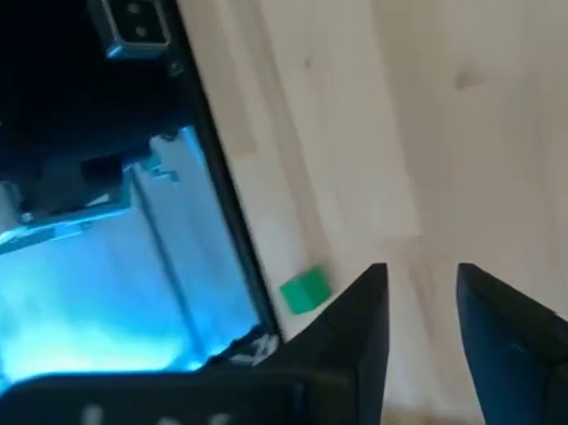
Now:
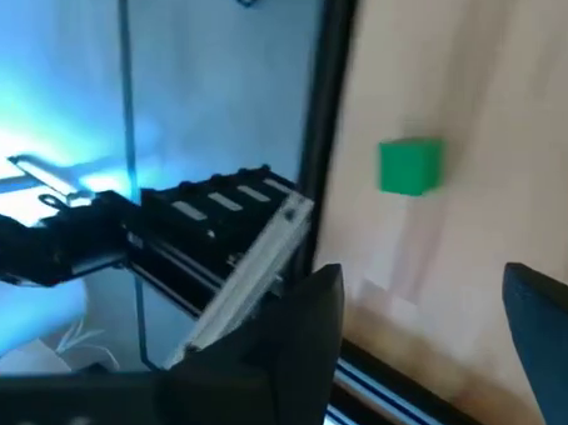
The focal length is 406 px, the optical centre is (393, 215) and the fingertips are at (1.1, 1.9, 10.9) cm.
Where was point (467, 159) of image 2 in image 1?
[335, 273]
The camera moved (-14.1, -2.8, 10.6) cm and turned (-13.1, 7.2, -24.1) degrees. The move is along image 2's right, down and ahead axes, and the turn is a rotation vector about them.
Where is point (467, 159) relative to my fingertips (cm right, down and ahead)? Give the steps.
In image 1: (335, 273)
Lens distortion: small
Without the rotation = (335, 273) rotated by (13.1, -7.2, 24.1) degrees = (283, 142)
Parallax in x = 283 - 467 = -184 px
Pixels from centre = 283 - 393 = -110 px
Depth = (focal length * move right - pixels from centre * move ahead) / parallax = (406 * (-14.1) - (-110) * 10.6) / (-184) = (-5724.6 - (-1166)) / (-184) = -4558.6 / (-184) = 24.8 cm
Right of the camera = (x - centre x) * depth / focal length = (467 - 393) * 24.8 / 406 = 4.5 cm
Down from the camera = (y - centre y) * depth / focal length = (159 - 215) * 24.8 / 406 = -3.4 cm
From the fingertips = (right, down, depth) - fingertips = (4.5, -3.4, 24.8) - (1.1, 1.9, 10.9) = (3.4, -5.3, 13.9) cm
Between the fingers? no
